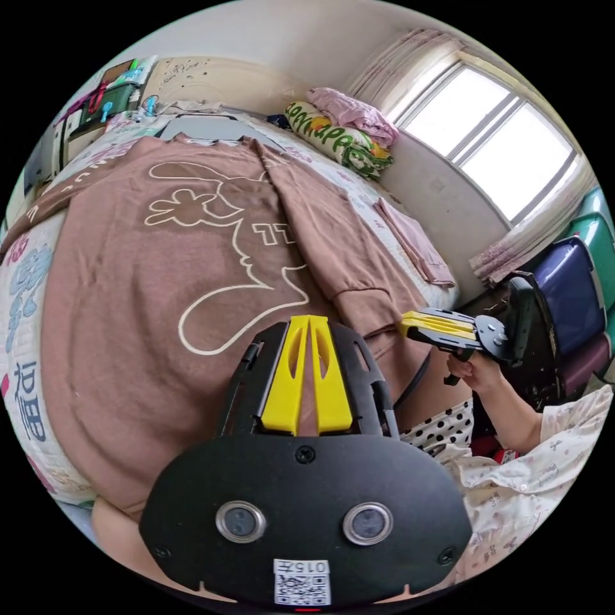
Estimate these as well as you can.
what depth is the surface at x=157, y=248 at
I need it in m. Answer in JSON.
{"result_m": 0.200}
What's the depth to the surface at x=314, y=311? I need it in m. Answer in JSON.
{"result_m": 0.287}
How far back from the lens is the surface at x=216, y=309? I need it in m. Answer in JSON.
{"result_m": 0.213}
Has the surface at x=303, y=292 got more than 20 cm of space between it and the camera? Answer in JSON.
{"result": true}
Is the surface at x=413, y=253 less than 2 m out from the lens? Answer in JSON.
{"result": true}
